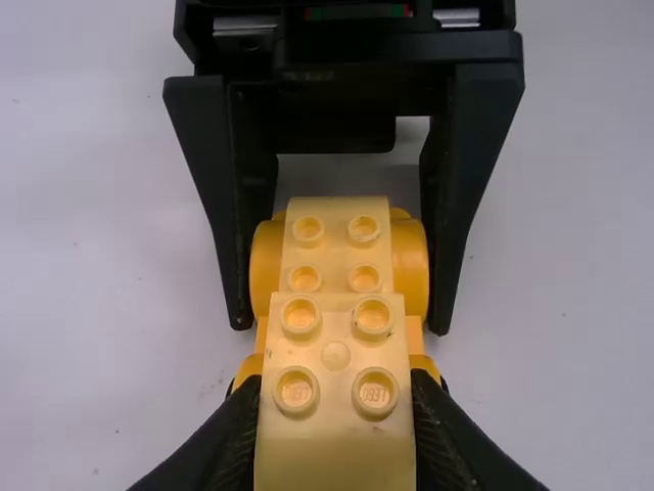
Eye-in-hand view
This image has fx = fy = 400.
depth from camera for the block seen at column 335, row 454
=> It's about 7.8 cm away.
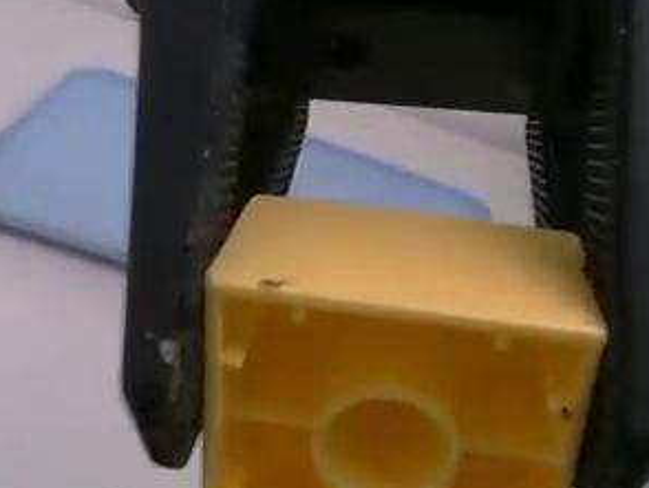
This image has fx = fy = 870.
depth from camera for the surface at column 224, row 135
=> It's about 7.6 cm away.
